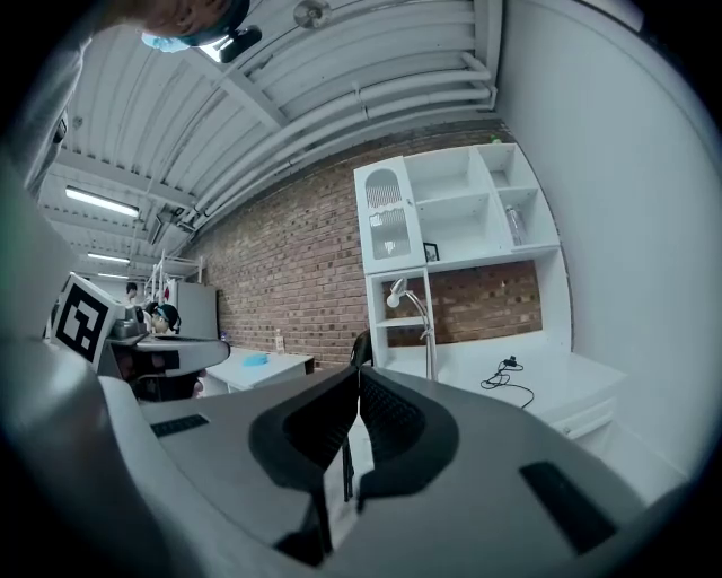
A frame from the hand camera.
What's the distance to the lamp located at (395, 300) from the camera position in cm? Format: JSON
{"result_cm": 64.3}

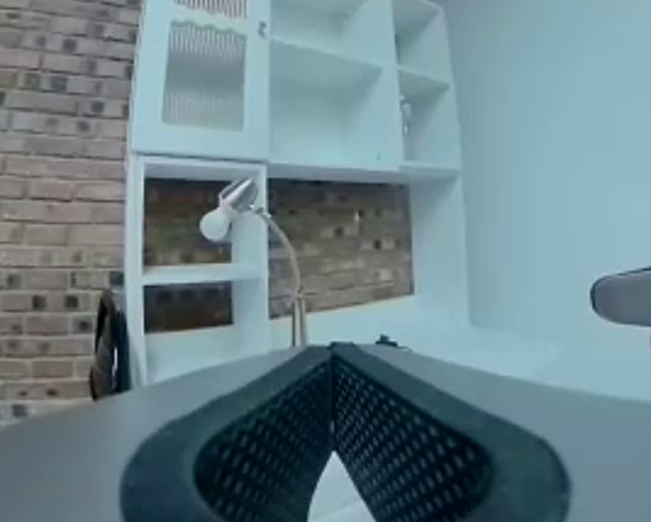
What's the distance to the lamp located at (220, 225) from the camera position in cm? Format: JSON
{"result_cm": 61.9}

